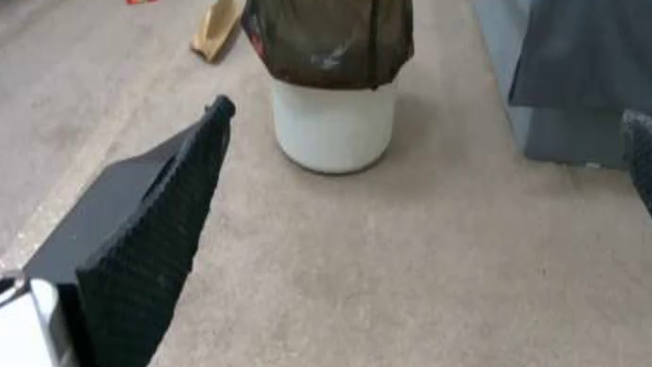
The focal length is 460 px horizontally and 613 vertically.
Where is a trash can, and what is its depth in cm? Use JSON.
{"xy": [327, 17], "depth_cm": 58.4}
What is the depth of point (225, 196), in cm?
62.1
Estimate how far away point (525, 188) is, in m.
0.688
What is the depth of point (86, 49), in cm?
91.1
